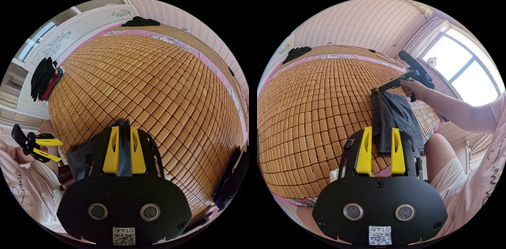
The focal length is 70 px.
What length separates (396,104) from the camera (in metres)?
0.356

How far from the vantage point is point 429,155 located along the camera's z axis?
1.241 ft

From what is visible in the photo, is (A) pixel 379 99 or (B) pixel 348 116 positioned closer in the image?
(B) pixel 348 116

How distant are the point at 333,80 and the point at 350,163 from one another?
0.412 m

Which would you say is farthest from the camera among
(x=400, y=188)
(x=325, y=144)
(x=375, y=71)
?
(x=375, y=71)

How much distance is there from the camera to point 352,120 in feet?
0.754

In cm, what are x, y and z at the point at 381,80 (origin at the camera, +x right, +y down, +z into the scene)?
(-1.2, -33.5, 46.3)

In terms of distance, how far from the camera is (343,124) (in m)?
0.211

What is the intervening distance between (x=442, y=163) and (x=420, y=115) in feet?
1.075

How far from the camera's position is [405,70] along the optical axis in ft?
3.498

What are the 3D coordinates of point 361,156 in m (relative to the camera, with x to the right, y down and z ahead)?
(-0.023, 0.032, 0.072)

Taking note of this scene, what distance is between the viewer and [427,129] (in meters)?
0.425

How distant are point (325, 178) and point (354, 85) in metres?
0.390

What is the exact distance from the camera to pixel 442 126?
1.454 metres

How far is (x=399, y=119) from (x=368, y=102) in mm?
151

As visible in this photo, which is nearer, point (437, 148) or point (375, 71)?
point (437, 148)

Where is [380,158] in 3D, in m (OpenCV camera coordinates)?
(-0.007, 0.099, 0.213)

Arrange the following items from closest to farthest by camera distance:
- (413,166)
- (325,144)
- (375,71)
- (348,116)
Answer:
(413,166)
(325,144)
(348,116)
(375,71)

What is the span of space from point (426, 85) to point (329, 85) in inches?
29.73

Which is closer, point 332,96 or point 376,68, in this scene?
point 332,96

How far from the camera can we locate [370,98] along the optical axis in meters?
0.317

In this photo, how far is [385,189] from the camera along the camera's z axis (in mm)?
42

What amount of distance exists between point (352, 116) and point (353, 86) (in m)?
0.183
